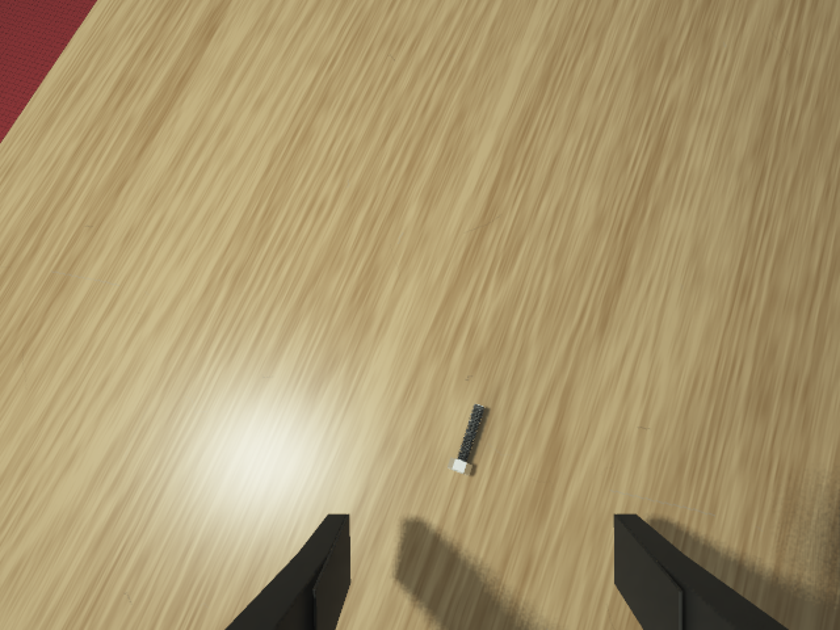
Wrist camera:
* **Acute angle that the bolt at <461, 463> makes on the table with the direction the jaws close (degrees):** 70
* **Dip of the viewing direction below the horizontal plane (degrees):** 71
